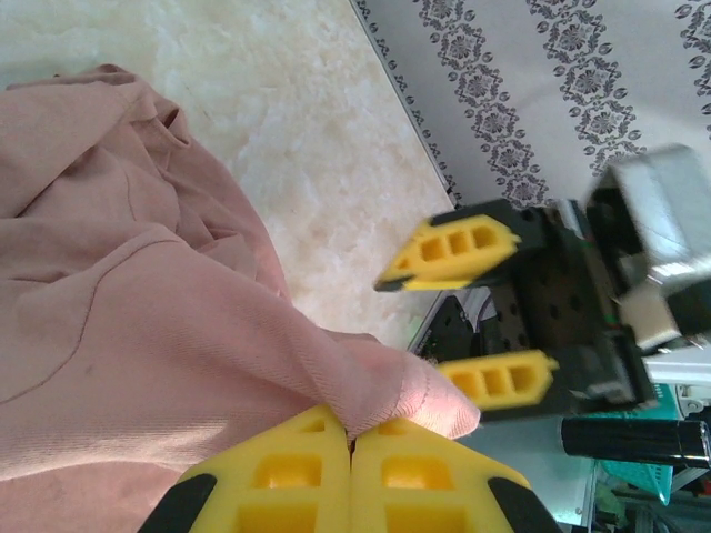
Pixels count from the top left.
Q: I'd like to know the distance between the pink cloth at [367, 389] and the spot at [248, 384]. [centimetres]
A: 3.3
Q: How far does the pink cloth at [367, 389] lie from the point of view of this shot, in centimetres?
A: 8.5
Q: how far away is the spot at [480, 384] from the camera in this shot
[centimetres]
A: 17.9
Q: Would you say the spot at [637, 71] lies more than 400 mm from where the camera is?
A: yes
